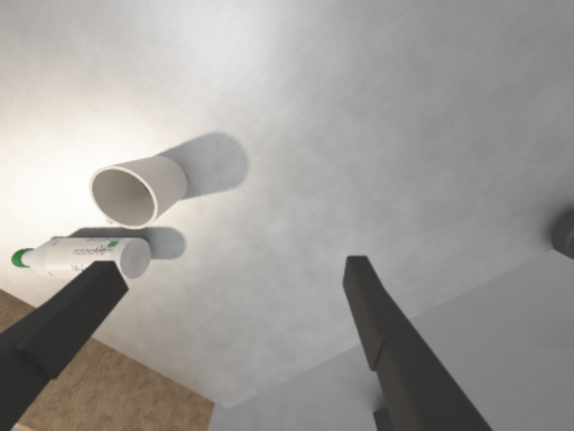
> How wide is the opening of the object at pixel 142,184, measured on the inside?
68 millimetres
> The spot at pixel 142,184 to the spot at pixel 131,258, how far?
113 millimetres
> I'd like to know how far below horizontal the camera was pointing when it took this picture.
65 degrees
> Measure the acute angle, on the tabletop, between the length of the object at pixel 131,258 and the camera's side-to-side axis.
2 degrees
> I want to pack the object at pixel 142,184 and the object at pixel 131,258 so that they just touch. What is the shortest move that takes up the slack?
42 millimetres
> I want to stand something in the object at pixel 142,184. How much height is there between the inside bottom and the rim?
74 millimetres
